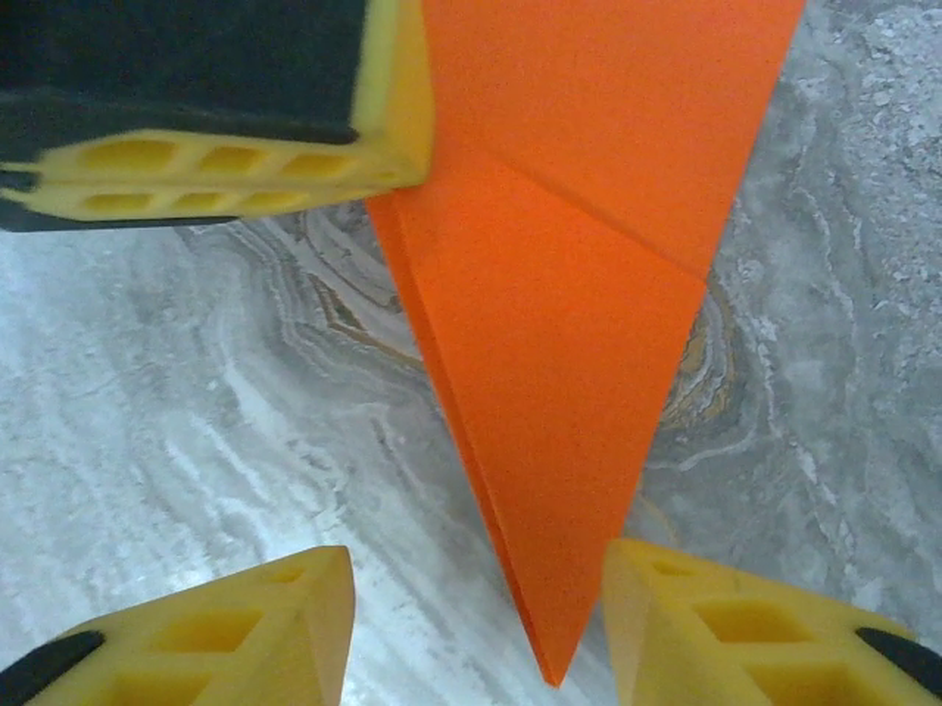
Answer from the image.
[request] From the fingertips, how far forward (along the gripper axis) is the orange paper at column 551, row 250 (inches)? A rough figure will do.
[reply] 3 inches in the pointing direction.
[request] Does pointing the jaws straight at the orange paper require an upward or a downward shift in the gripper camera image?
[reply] Needs to go up.
